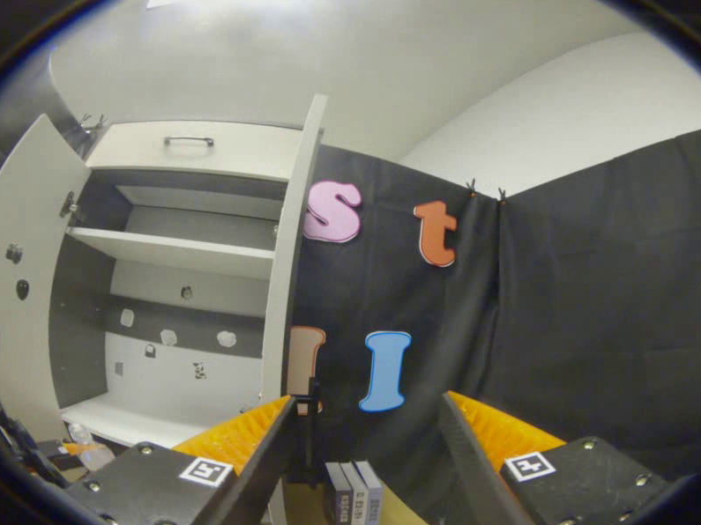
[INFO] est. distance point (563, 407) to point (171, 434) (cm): 103
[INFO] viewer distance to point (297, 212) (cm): 49
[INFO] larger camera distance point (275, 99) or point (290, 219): point (275, 99)
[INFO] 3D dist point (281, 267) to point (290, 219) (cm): 10
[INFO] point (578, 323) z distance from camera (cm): 56
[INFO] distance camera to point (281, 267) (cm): 46
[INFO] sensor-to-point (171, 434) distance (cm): 46
